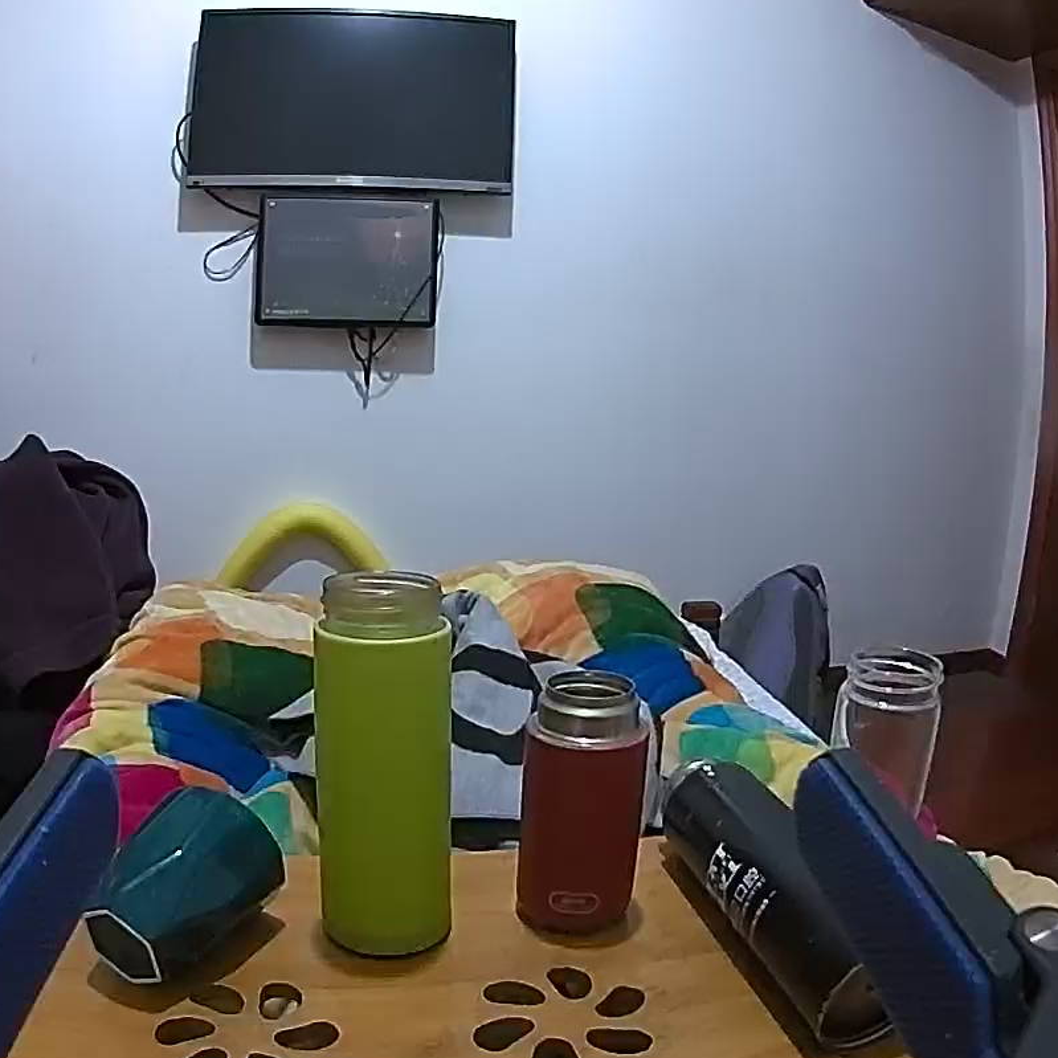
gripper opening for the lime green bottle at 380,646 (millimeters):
60
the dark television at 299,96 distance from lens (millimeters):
1638
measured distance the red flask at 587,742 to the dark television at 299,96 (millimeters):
1715
